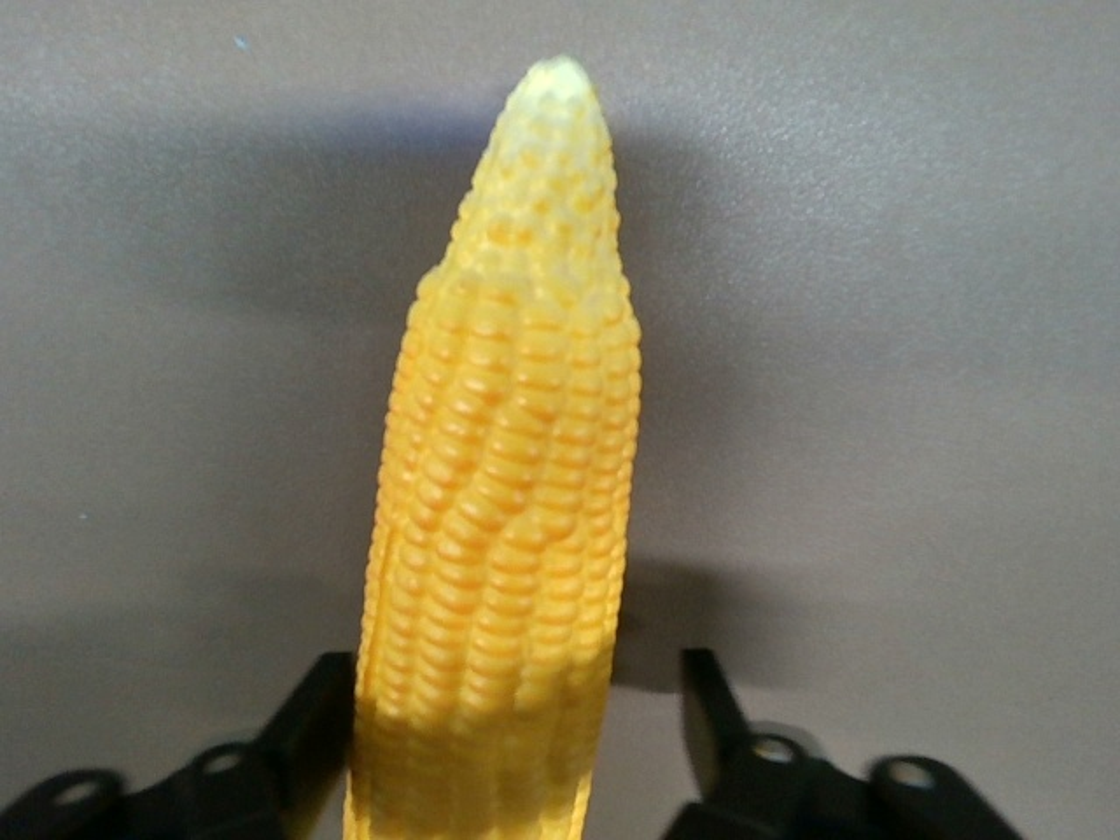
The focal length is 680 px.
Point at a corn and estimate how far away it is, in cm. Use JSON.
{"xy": [499, 508], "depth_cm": 10.2}
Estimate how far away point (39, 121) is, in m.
0.125
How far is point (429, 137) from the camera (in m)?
0.123
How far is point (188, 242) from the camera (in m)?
0.131
